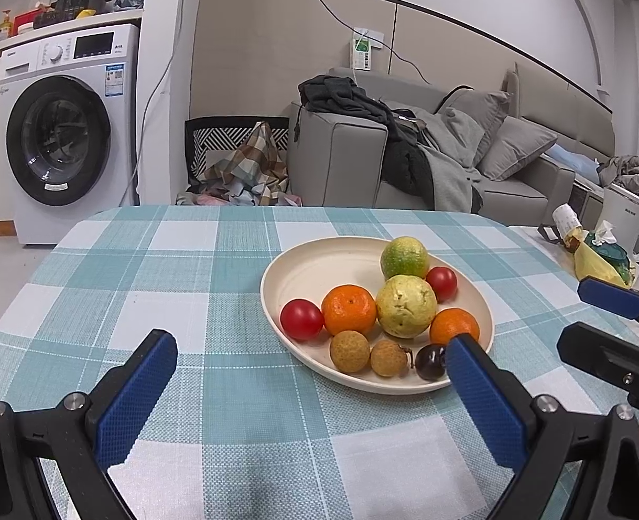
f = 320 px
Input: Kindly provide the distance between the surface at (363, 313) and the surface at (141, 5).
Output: That's roughly 1242 mm.
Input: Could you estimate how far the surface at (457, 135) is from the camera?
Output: Roughly 1204 mm from the viewpoint.
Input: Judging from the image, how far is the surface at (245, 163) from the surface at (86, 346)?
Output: Approximately 1348 mm.
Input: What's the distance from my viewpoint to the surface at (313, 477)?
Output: Roughly 147 mm.
